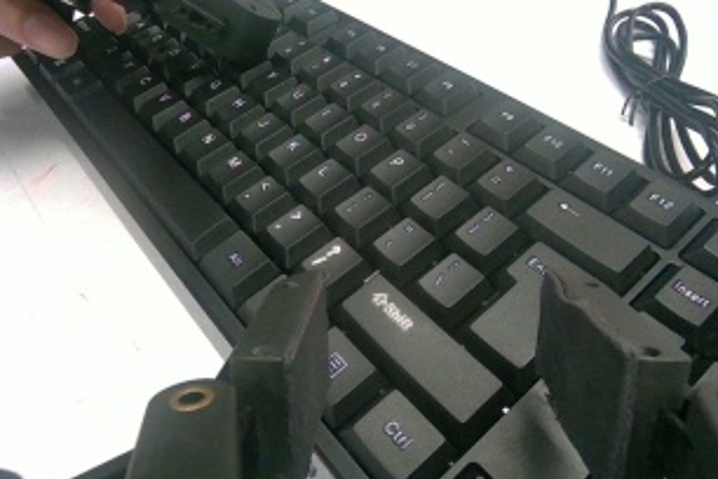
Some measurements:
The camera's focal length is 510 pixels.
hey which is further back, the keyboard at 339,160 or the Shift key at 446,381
The keyboard
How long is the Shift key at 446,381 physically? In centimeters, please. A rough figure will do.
5 centimeters
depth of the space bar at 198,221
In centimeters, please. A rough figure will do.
16 centimeters
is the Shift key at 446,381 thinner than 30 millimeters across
Yep
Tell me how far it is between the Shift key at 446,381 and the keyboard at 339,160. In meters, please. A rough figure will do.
0.09 meters
